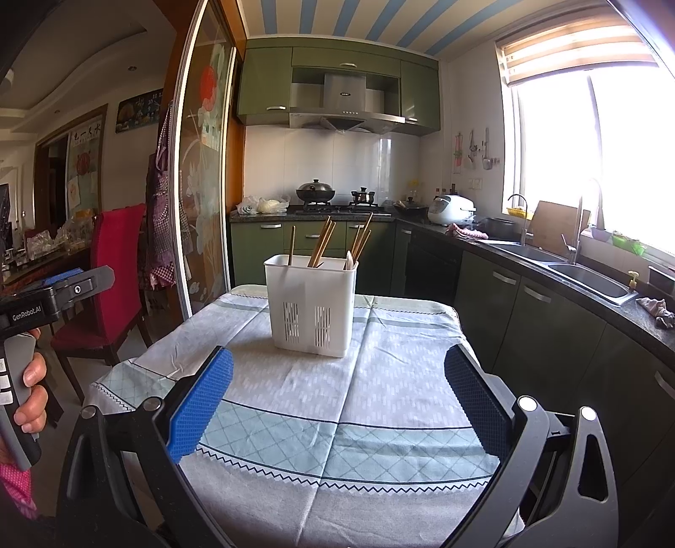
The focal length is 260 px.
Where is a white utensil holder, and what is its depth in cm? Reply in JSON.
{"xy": [310, 301], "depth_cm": 39.5}
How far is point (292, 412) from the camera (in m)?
0.304
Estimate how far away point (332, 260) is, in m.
0.426
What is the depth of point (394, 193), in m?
2.424
